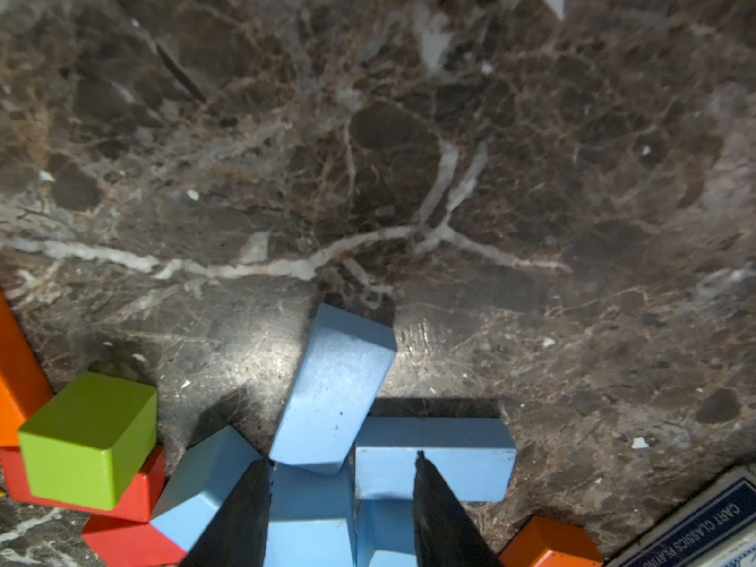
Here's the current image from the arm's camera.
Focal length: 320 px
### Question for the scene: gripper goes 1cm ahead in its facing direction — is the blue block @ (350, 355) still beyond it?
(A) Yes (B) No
(A) Yes

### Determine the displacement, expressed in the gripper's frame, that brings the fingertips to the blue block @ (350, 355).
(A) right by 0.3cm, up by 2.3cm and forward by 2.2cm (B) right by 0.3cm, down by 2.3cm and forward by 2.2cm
(A) right by 0.3cm, up by 2.3cm and forward by 2.2cm

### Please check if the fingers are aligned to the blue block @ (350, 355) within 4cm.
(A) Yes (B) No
(A) Yes

